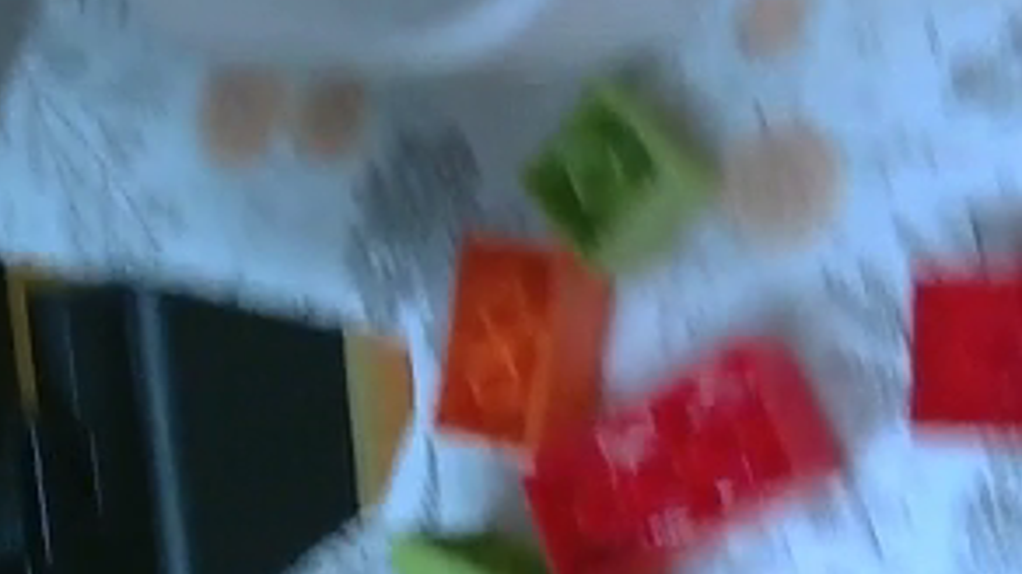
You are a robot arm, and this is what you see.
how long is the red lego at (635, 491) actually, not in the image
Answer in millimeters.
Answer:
67 millimetres.
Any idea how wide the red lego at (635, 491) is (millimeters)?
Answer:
31 millimetres.
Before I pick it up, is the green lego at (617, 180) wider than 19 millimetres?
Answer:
Yes.
